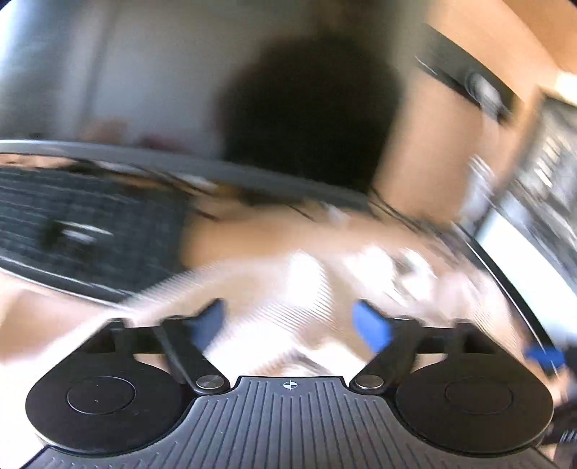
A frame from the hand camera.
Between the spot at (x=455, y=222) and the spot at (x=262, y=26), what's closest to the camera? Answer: spot at (x=262, y=26)
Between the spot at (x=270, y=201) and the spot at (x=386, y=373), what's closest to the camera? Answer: spot at (x=386, y=373)
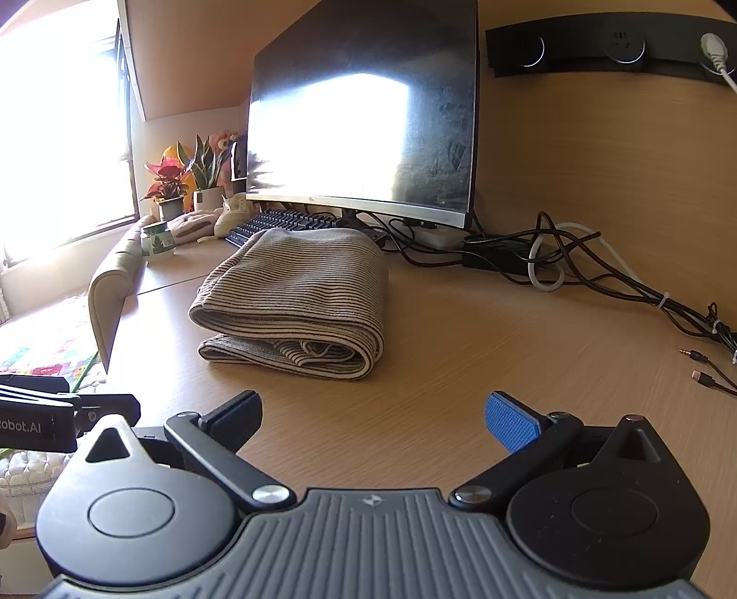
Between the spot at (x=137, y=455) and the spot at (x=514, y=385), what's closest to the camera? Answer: spot at (x=137, y=455)
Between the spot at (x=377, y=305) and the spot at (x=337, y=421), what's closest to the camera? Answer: spot at (x=337, y=421)
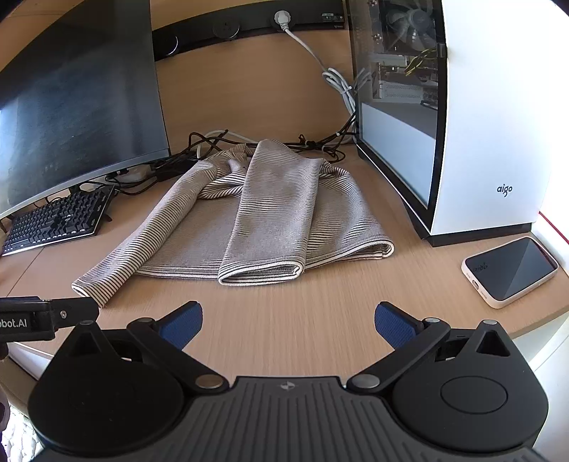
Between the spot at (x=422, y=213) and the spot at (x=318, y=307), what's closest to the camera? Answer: spot at (x=318, y=307)
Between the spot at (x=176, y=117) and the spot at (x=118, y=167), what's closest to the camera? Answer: spot at (x=118, y=167)
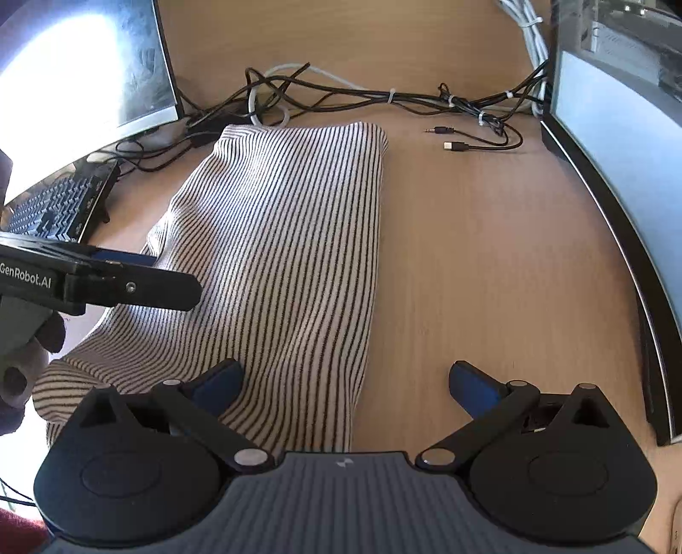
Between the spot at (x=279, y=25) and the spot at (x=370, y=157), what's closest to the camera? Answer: spot at (x=370, y=157)
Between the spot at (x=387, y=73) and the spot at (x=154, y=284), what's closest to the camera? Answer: spot at (x=154, y=284)
